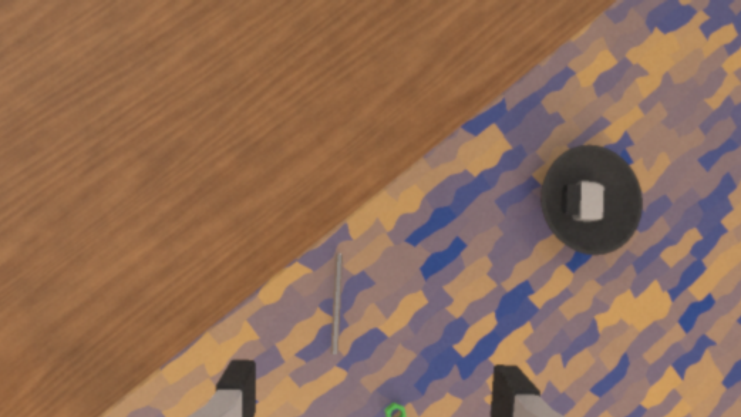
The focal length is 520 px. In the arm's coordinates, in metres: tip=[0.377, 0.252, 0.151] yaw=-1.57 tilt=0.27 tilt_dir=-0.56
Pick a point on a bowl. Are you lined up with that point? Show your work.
Bowl: at (615, 199)
Going straight down, the gripper lands at: (312, 331)
Error right in the image ≈ 0.225 m
Error up in the image ≈ 0.101 m
Image right, in the arm's axes = (cos(yaw), sin(yaw)) = (cos(-1.57), sin(-1.57)) = (0.001, -1.000)
Image up, in the arm's axes = (-sin(yaw), cos(yaw)) = (1.000, 0.001)
Move = error right × image right + error up × image up = 0.225 × (0.001, -1.000) + 0.101 × (1.000, 0.001) = (0.101, -0.225) m
Goal = tip + move = (0.377, 0.252) + (0.101, -0.225) = (0.478, 0.027) m
Length of the move = √(0.101² + (-0.225)²) = 0.247 m
Lined up (within 0.02 m)? 0.247 ≥ 0.02, so no
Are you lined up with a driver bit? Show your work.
Driver bit: at (336, 303)
Going straight down, the gripper lands at: (312, 331)
Error right in the image ≈ 0.015 m
Error up in the image ≈ 0.019 m
Image right, in the arm's axes = (cos(yaw), sin(yaw)) = (cos(-1.57), sin(-1.57)) = (0.001, -1.000)
Image up, in the arm's axes = (-sin(yaw), cos(yaw)) = (1.000, 0.001)
Move = error right × image right + error up × image up = 0.015 × (0.001, -1.000) + 0.019 × (1.000, 0.001) = (0.019, -0.015) m
Goal = tip + move = (0.377, 0.252) + (0.019, -0.015) = (0.396, 0.237) m
Length of the move = √(0.019² + (-0.015)²) = 0.024 m
Lined up (within 0.02 m)? 0.024 ≥ 0.02, so no
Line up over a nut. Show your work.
Nut: at (401, 416)
Going straight down, the gripper lands at: (312, 331)
Error right in the image ≈ 0.063 m
Error up in the image ≈ -0.057 m
Image right, in the arm's axes = (cos(yaw), sin(yaw)) = (cos(-1.57), sin(-1.57)) = (0.001, -1.000)
Image up, in the arm's axes = (-sin(yaw), cos(yaw)) = (1.000, 0.001)
Move = error right × image right + error up × image up = 0.063 × (0.001, -1.000) + (-0.057) × (1.000, 0.001) = (-0.057, -0.063) m
Goal = tip + move = (0.377, 0.252) + (-0.057, -0.063) = (0.320, 0.189) m
Length of the move = √((-0.057)² + (-0.063)²) = 0.085 m
Already lined up (within 0.02 m)? 0.085 ≥ 0.02, so no
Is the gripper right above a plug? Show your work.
Plug: at (583, 201)
Going straight down, the gripper lands at: (312, 331)
Error right in the image ≈ 0.194 m
Error up in the image ≈ 0.097 m
Image right, in the arm's axes = (cos(yaw), sin(yaw)) = (cos(-1.57), sin(-1.57)) = (0.001, -1.000)
Image up, in the arm's axes = (-sin(yaw), cos(yaw)) = (1.000, 0.001)
Move = error right × image right + error up × image up = 0.194 × (0.001, -1.000) + 0.097 × (1.000, 0.001) = (0.097, -0.194) m
Goal = tip + move = (0.377, 0.252) + (0.097, -0.194) = (0.474, 0.058) m
Length of the move = √(0.097² + (-0.194)²) = 0.217 m
Lined up (within 0.02 m)? 0.217 ≥ 0.02, so no
